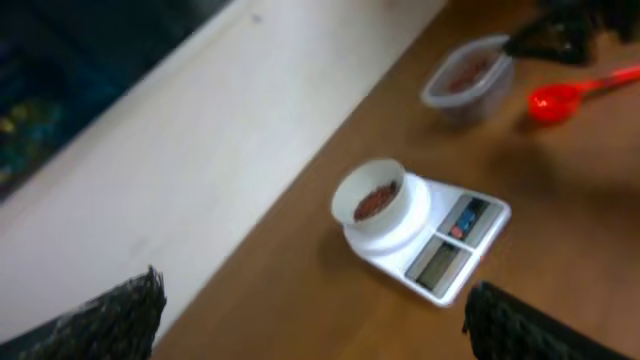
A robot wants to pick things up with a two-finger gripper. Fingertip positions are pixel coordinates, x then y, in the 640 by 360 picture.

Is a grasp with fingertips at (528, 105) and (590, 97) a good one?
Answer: Yes

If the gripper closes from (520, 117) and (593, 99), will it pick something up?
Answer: Yes

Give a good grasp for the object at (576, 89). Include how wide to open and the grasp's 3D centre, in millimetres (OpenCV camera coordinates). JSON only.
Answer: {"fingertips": [[524, 109], [589, 103]], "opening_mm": 80, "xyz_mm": [341, -108, 469]}

